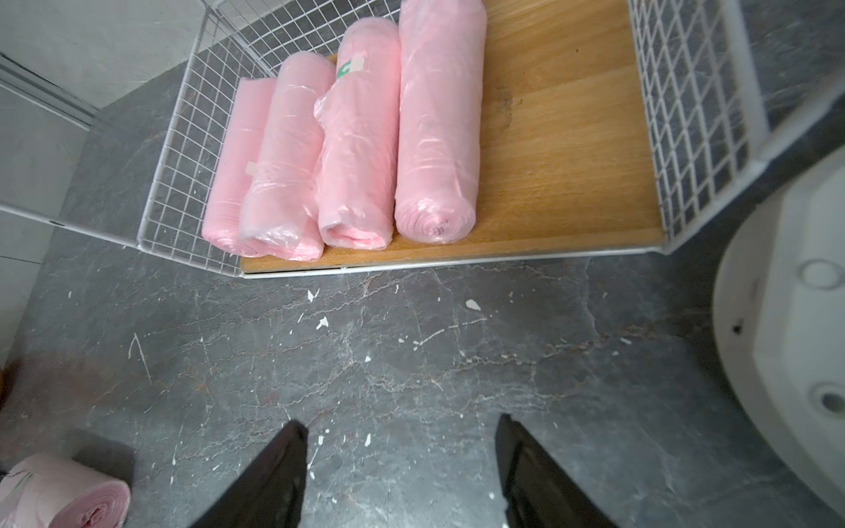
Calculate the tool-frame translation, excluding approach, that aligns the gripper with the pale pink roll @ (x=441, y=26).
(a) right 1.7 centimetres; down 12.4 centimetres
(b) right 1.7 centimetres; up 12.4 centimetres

b

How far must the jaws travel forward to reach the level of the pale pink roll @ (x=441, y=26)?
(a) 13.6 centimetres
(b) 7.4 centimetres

a

